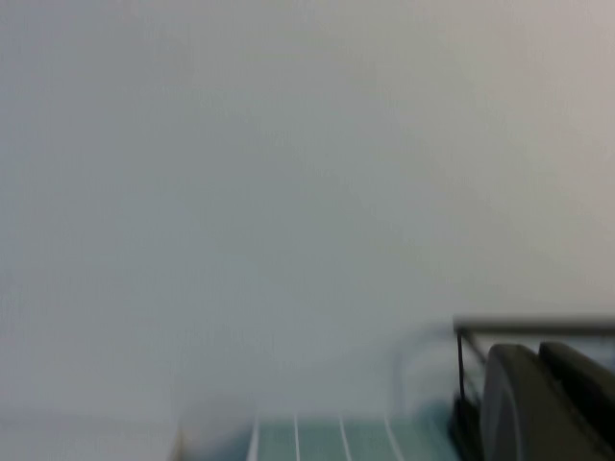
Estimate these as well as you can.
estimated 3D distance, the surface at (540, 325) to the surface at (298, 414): 26 centimeters
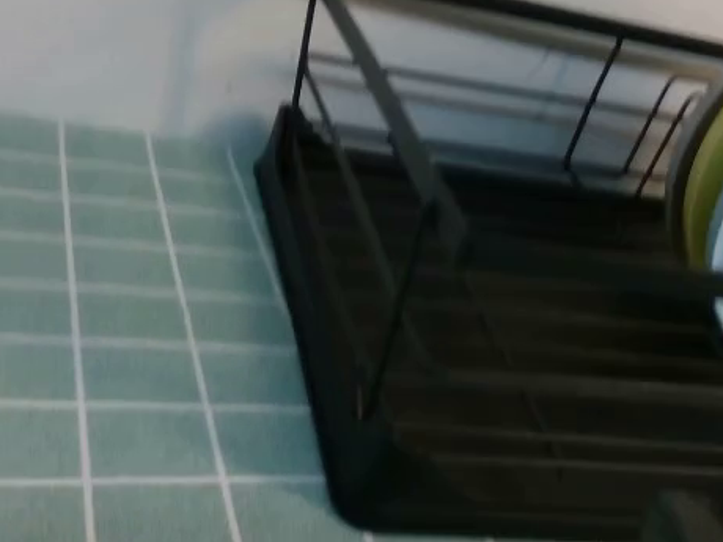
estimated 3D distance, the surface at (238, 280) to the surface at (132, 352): 9 centimeters
